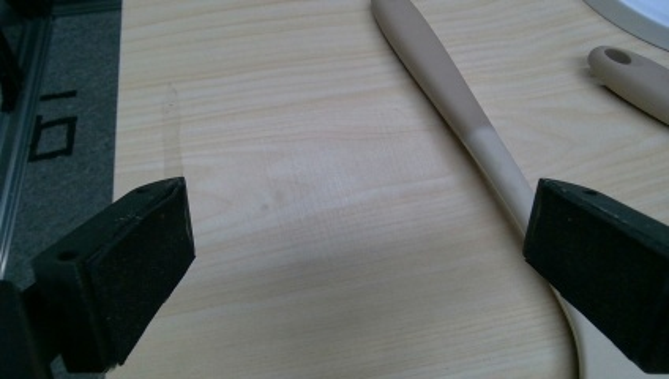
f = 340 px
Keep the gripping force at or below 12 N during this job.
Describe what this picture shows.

Two black gripper fingers are open above a light wood-grain table with a long beige utensil, part of another handle and the edge of a pale object at the top right.

What's farther from the viewpoint: the point at [395, 141] or the point at [147, 250]? Answer in JSON.

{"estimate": "point at [395, 141]"}

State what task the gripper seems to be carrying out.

The open gripper seems to be getting ready to pick up a long beige utensil from the table.

How far away from the viewer does the spot near [458, 101] sit? I need it in m. Answer in JSON.

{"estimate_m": 0.175}

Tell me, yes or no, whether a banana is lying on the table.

No, there is no banana on the table.

Estimate the distance from the camera to the point at [355, 71]. I need it in m. Answer in JSON.

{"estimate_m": 0.203}

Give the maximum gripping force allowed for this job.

12 N

Could you estimate how far the point at [543, 125] is from the camera? I need it in m. Answer in JSON.

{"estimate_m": 0.188}

